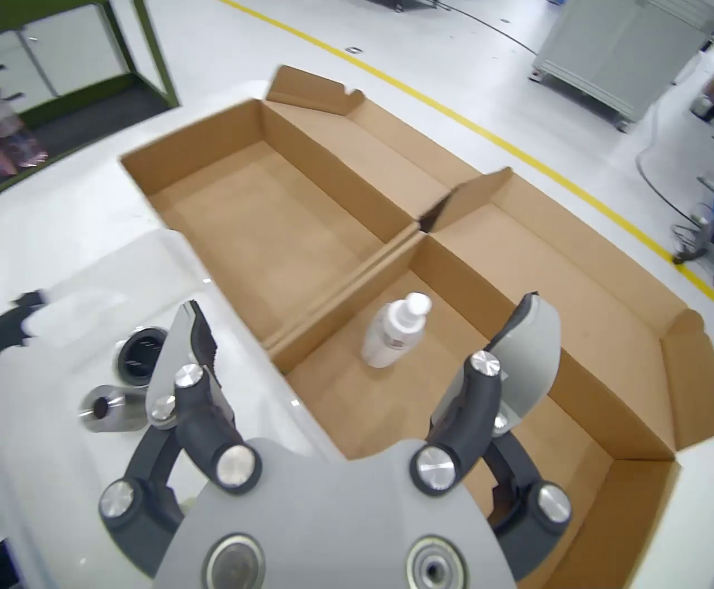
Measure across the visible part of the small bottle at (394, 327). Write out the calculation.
Actual size ~ 3.8 cm
Edge pixels: (376, 315), (416, 343)
Size in pixels = sqrt((416 - 376)**2 + (343 - 315)**2) = 49 px
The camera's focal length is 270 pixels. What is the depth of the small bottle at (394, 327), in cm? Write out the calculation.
Distance from the camera = focal length * actual size / size in pixels = 270 * 3.8 / 49 = 20.9 cm
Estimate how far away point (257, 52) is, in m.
1.958
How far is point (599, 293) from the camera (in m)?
0.342
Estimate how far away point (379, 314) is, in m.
0.222
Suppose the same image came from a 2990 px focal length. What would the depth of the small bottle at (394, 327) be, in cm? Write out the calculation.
Distance from the camera = focal length * actual size / size in pixels = 2990 * 3.8 / 49 = 231.9 cm
